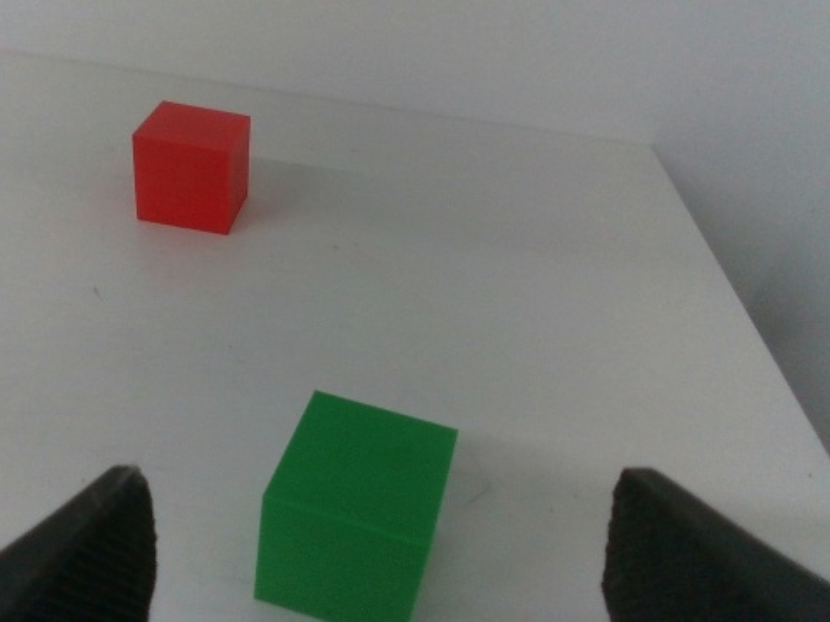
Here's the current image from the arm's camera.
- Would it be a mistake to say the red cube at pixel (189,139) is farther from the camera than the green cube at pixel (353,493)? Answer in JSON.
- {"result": "no"}
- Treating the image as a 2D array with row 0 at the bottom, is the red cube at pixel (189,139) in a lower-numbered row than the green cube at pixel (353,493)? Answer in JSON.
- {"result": "no"}
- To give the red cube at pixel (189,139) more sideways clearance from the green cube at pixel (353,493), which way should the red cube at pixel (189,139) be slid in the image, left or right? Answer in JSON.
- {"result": "left"}
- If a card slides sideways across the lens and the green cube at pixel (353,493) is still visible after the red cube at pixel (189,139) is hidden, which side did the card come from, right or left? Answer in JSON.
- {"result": "left"}
